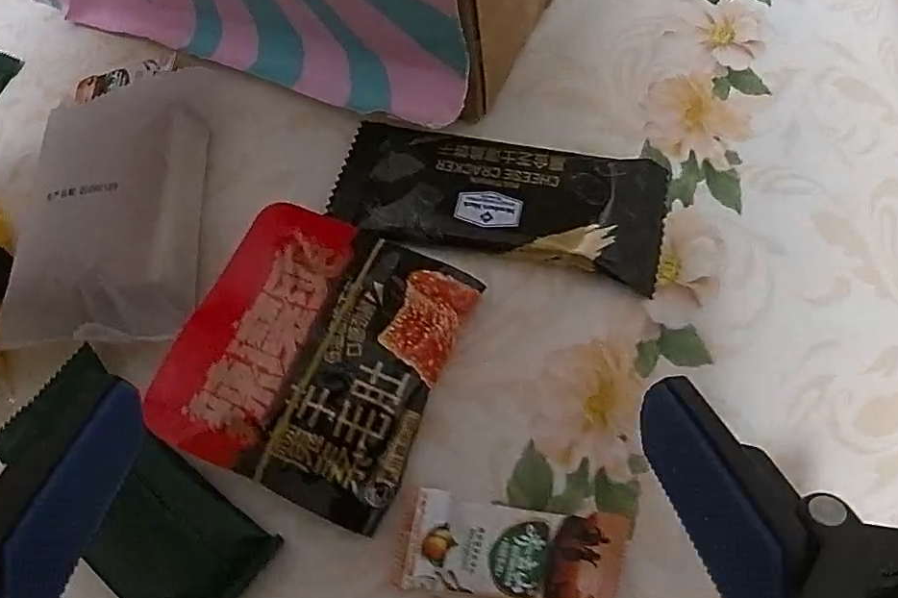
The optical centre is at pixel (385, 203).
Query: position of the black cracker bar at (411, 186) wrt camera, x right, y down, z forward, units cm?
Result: (0.7, -0.9, 17.6)
